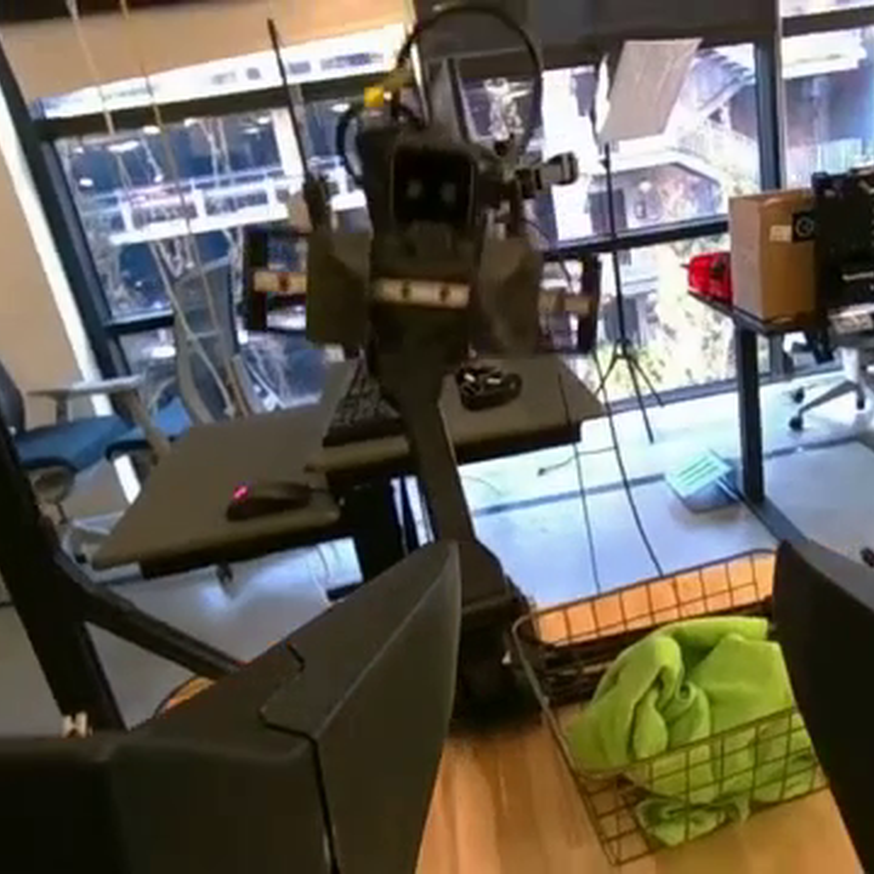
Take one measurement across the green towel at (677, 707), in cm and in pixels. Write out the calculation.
Actual span ≈ 15.7 cm
Endpoints: (648, 636), (725, 822)
Span in pixels = sqrt((725 - 648)^2 + (822 - 636)^2) = 201 px
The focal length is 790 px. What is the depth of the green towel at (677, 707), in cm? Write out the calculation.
Distance = focal length * actual span / span in pixels = 790 * 15.7 / 201 = 61.7 cm
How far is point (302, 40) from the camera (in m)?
3.33
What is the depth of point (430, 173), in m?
0.42
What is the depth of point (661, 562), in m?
2.70
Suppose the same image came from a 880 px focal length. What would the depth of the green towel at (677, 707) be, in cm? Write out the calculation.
Distance = focal length * actual span / span in pixels = 880 * 15.7 / 201 = 68.7 cm
